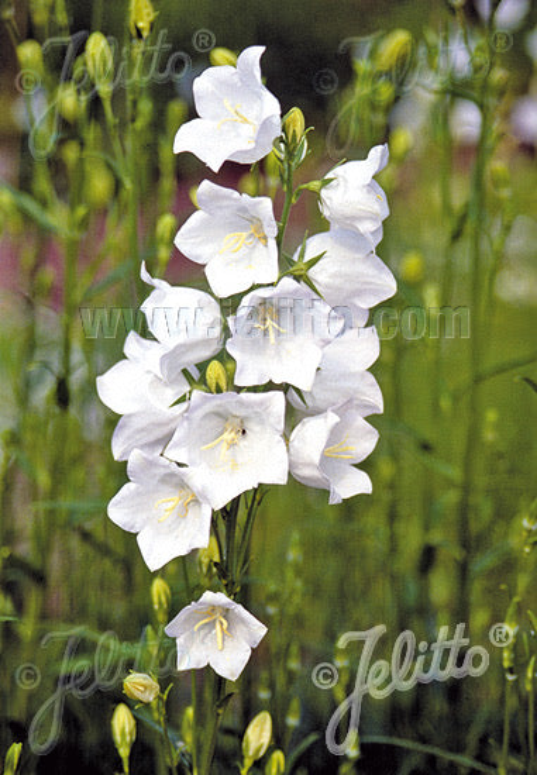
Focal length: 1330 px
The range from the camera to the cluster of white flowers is 414 mm.
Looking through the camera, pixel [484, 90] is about 553 mm away.
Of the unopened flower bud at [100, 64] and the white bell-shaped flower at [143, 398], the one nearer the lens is the white bell-shaped flower.
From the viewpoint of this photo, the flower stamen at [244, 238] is 417 mm away.
